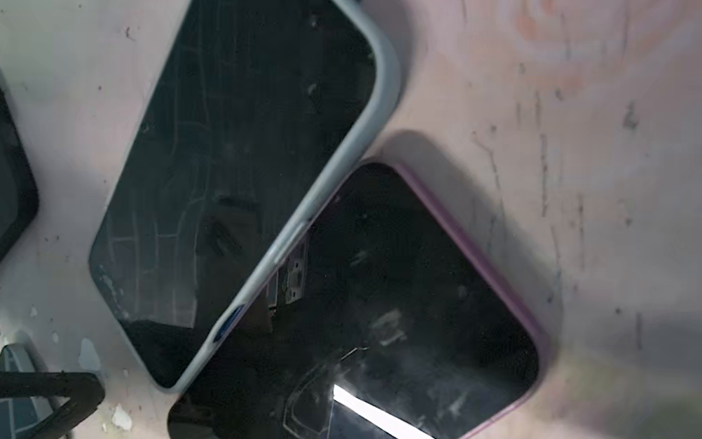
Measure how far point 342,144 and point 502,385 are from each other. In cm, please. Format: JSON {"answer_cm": 7.2}
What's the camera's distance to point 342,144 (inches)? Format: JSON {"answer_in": 5.3}
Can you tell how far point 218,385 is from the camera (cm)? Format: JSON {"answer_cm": 16.6}
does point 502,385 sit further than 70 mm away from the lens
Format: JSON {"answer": true}
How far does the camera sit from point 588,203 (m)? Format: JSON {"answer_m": 0.115}
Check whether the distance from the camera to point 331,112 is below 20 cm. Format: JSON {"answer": true}
